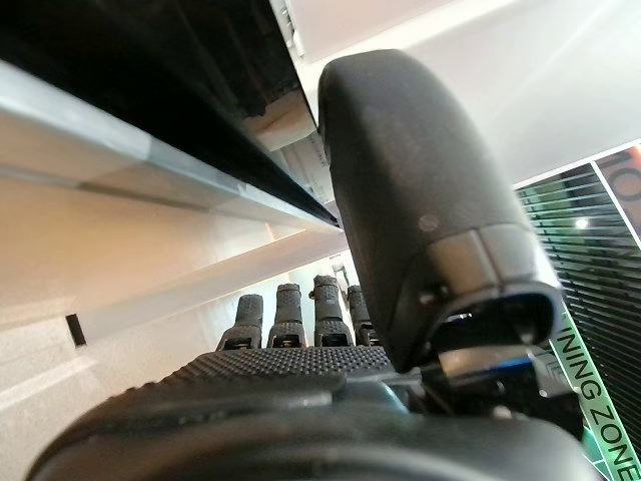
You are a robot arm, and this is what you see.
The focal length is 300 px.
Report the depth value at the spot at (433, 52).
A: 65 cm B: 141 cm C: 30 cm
A
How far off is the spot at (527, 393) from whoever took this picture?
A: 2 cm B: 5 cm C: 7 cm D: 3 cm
B
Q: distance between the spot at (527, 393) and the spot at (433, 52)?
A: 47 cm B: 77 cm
B
